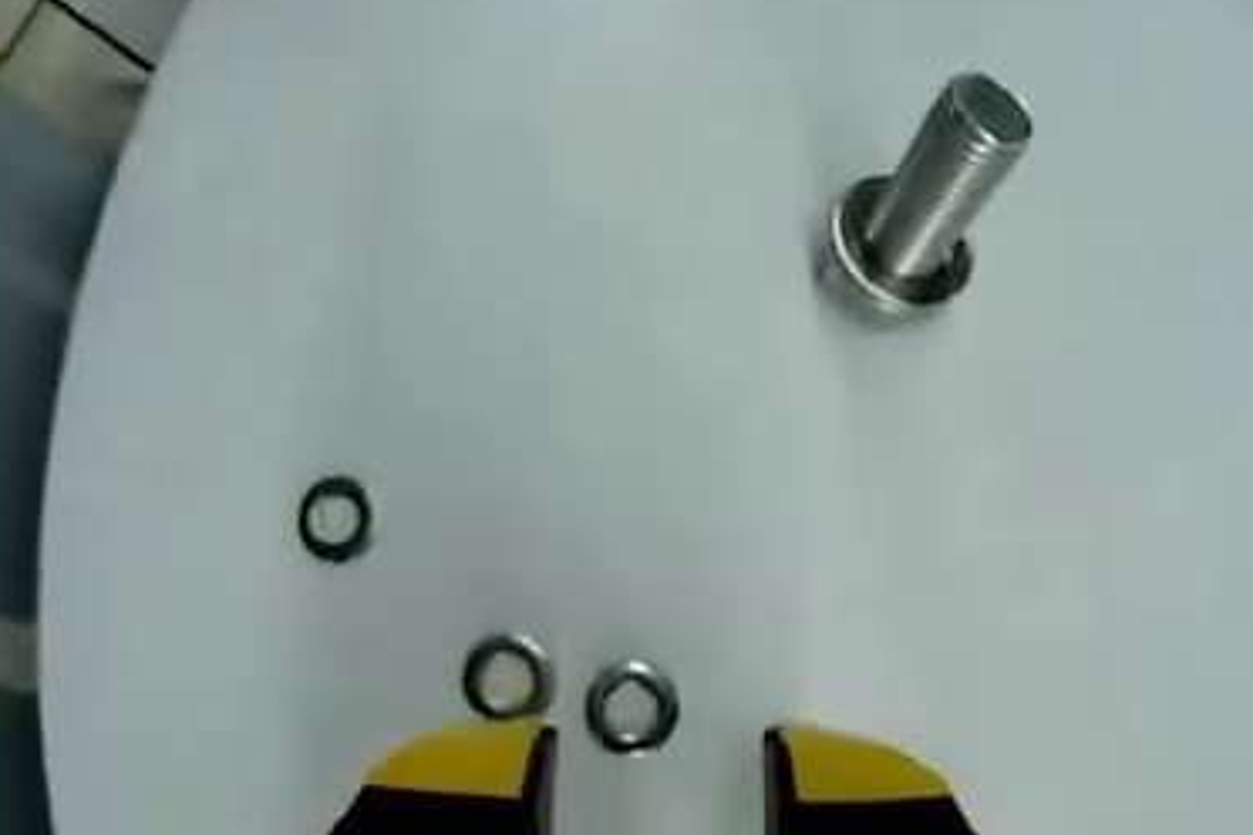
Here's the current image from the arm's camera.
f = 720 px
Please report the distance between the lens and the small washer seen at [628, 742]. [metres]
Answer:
About 0.138 m.
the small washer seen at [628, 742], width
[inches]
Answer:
Just about 0.7 in.
